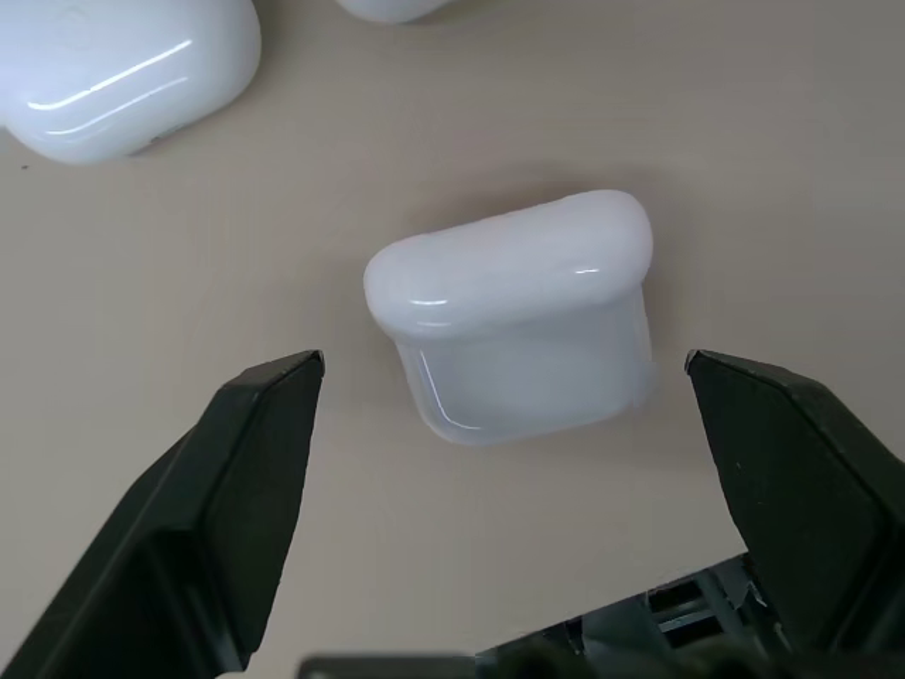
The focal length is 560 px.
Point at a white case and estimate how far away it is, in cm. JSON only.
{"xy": [516, 314], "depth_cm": 9.6}
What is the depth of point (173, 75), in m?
0.089
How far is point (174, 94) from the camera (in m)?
0.092
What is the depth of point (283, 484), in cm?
7.9
